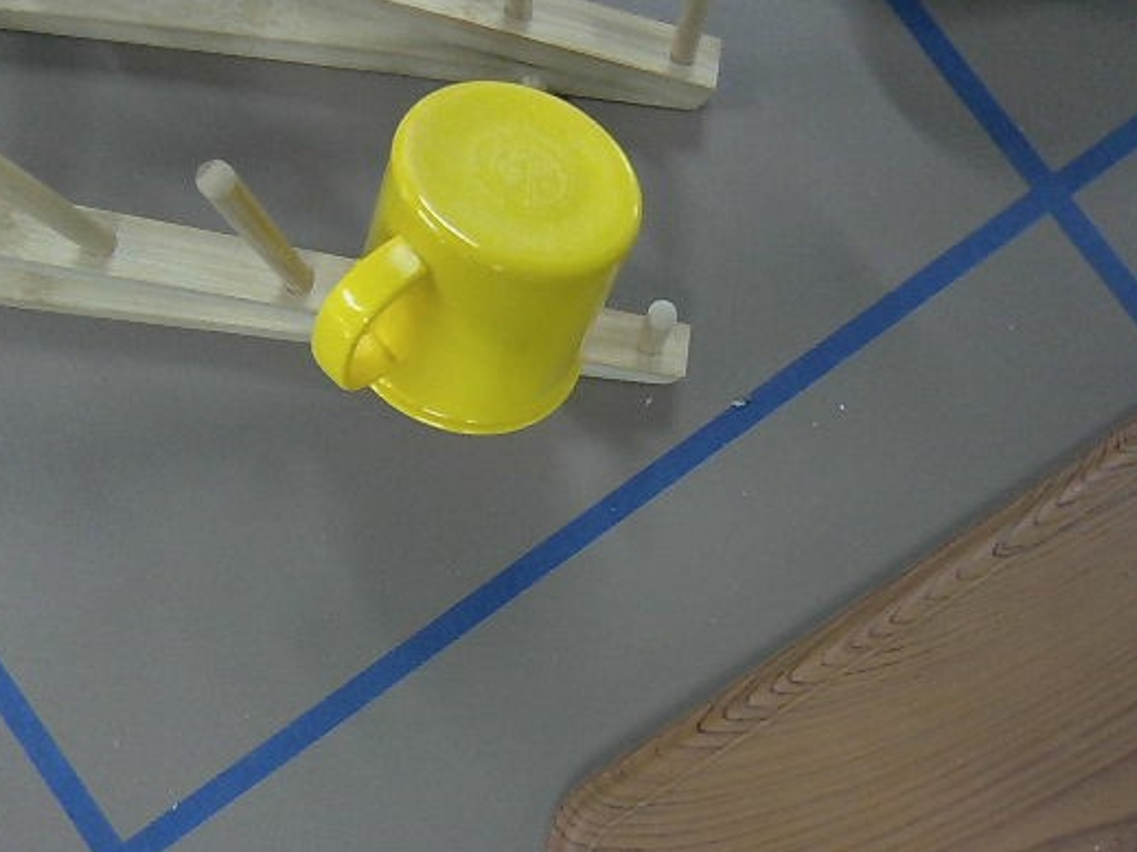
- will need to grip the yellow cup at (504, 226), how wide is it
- approximately 6.3 cm
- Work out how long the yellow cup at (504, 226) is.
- approximately 9.3 cm
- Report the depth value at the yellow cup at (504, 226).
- approximately 24.6 cm
